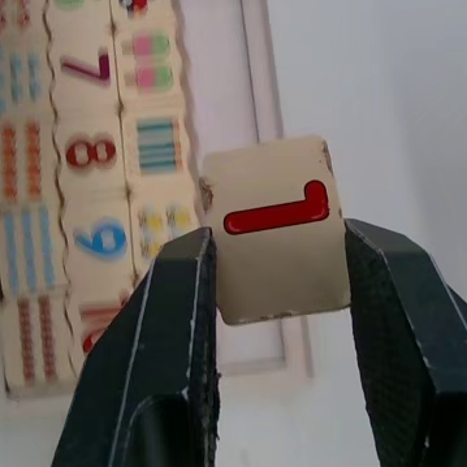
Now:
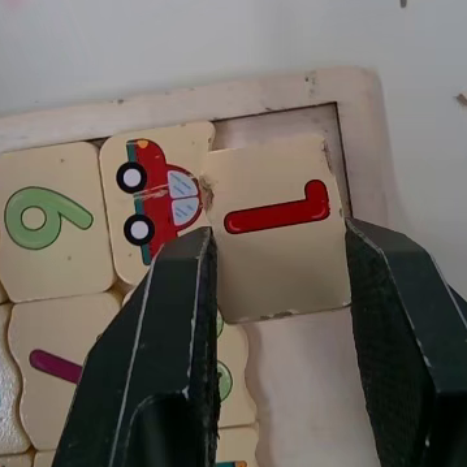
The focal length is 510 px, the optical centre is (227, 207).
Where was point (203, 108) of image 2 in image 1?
out of view
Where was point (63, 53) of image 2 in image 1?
out of view
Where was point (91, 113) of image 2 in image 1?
out of view
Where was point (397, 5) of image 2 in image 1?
out of view
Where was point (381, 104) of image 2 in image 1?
out of view
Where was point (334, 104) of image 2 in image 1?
out of view
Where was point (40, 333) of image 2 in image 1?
[66, 50]
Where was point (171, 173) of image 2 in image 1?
out of view
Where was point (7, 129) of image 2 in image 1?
out of view
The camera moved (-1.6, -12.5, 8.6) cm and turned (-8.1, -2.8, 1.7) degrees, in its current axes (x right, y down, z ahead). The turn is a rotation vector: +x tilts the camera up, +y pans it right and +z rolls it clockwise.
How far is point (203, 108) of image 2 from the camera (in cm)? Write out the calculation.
Same point in image 1: out of view, so can't triangulate
Estimated depth ≈ 11.8 cm
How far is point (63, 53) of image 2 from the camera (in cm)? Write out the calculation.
Same point in image 1: out of view, so can't triangulate
Estimated depth ≈ 12.1 cm
